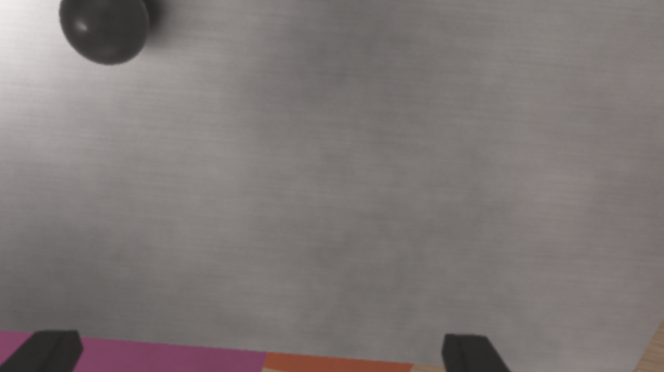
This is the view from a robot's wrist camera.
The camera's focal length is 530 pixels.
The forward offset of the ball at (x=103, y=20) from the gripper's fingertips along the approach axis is 9cm.
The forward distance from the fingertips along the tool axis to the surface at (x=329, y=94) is 12cm.
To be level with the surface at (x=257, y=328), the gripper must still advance 11cm.
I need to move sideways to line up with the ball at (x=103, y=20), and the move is 6cm left.
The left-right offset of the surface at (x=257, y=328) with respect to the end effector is 2cm left.
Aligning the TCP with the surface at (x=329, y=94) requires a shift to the right.
